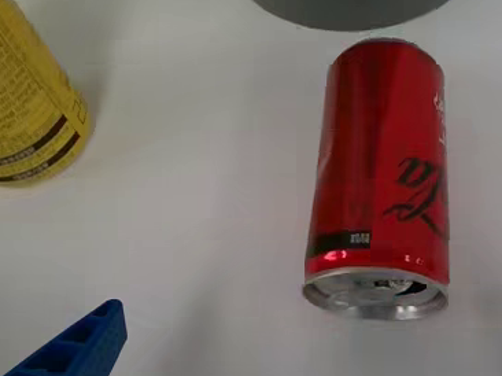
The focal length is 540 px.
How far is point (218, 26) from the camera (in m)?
0.311
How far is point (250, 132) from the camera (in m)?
0.269
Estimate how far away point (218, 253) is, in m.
0.235
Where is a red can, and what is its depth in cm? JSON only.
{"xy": [380, 209], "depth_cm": 18.2}
